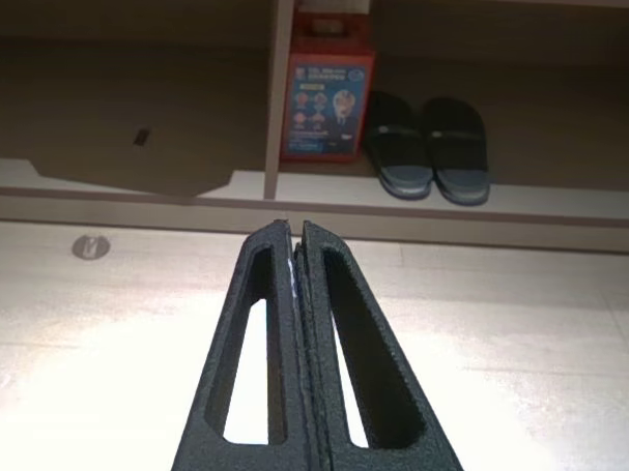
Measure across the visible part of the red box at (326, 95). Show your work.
True span ≈ 22.9 cm
Edges: (319, 160), (336, 14)
Span in pixels = √((336 - 319)² + (160 - 14)²) = 147 px
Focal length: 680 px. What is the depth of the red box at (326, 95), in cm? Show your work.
Depth = focal length · true span / span in pixels = 680 · 22.9 / 147 = 105.9 cm
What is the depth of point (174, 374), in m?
0.906
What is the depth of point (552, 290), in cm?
104.1
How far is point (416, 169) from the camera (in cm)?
107.0
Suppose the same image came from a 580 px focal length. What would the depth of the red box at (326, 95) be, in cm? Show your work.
Depth = focal length · true span / span in pixels = 580 · 22.9 / 147 = 90.4 cm
